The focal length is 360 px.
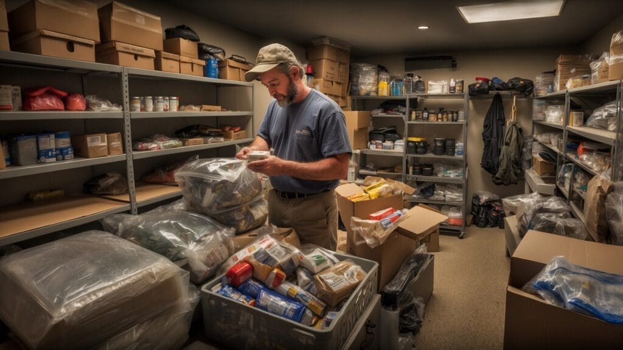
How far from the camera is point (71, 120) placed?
2.33 meters

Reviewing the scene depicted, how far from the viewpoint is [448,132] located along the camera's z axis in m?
5.20

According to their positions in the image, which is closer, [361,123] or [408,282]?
[408,282]

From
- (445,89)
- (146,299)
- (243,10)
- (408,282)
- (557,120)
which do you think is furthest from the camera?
(445,89)

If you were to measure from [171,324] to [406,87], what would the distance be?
453 centimetres

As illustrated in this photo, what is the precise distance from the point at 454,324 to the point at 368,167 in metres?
3.08

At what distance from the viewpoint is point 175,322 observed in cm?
110

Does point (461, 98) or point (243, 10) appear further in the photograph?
point (461, 98)

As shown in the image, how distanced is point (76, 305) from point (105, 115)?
148 cm

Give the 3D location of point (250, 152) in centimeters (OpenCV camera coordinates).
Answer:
(-27, -10, 165)

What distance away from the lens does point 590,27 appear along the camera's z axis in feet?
11.8

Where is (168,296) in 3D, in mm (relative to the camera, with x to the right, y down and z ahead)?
(-428, 362, 1086)

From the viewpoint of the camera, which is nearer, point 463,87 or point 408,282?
point 408,282

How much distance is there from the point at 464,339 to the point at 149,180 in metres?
2.53

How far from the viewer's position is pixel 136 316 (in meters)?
1.00

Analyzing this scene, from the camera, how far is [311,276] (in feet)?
4.17

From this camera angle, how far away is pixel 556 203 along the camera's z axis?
2883 millimetres

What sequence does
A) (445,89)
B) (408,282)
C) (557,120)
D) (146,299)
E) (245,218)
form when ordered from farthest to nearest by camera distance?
(445,89) → (557,120) → (408,282) → (245,218) → (146,299)

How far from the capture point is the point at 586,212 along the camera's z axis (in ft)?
7.58

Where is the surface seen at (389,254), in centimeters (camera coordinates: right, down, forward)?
(47, 48, 218)

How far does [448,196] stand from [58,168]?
426 cm

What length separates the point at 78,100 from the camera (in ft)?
6.66

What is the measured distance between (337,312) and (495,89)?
4.40 metres
